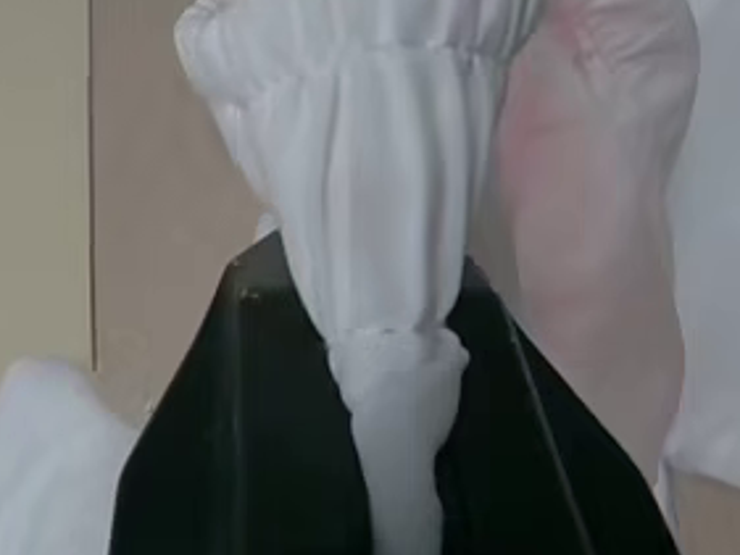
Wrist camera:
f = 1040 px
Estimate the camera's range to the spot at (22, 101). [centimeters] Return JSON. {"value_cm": 40.5}
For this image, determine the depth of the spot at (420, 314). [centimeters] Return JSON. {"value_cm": 6.8}
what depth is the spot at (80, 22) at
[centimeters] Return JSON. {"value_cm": 40.9}
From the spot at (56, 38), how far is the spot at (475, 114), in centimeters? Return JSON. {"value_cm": 37.7}
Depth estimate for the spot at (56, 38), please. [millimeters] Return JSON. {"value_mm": 411}
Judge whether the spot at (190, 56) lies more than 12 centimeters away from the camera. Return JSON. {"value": false}
